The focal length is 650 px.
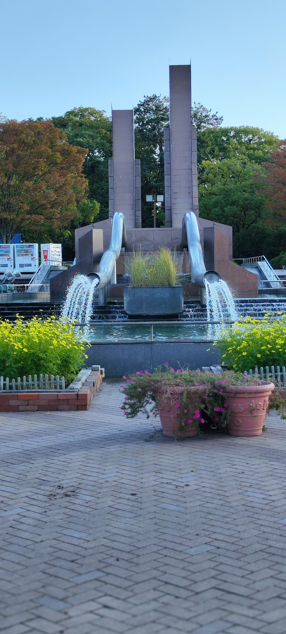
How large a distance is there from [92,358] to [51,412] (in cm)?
264

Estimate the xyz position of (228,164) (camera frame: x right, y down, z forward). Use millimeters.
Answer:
(5868, -10486, 44761)

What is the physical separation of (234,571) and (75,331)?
255 inches

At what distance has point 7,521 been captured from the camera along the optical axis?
4.09 m

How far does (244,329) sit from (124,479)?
3985mm

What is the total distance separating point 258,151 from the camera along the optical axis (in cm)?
4686

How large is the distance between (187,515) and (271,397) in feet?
8.59

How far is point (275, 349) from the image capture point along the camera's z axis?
797 cm

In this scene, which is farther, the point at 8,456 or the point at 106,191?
the point at 106,191

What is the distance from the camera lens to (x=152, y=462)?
540 centimetres

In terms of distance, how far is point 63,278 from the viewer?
20688mm

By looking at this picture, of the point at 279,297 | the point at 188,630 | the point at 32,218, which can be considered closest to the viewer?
the point at 188,630

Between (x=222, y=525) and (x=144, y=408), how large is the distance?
2.57 m

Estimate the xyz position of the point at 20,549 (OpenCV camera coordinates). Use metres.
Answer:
(-0.69, 1.31, 3.65)

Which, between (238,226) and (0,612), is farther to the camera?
(238,226)

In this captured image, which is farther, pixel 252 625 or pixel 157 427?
pixel 157 427

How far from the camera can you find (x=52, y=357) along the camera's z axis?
8077 millimetres

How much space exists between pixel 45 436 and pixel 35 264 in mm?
30457

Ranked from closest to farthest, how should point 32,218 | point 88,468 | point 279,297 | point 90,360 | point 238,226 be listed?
point 88,468 → point 90,360 → point 279,297 → point 32,218 → point 238,226

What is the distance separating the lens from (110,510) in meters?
4.24

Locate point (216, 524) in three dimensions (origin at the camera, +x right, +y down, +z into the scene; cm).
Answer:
(45, 127, 397)

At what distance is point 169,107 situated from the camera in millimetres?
34444

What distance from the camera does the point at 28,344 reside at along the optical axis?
26.6ft
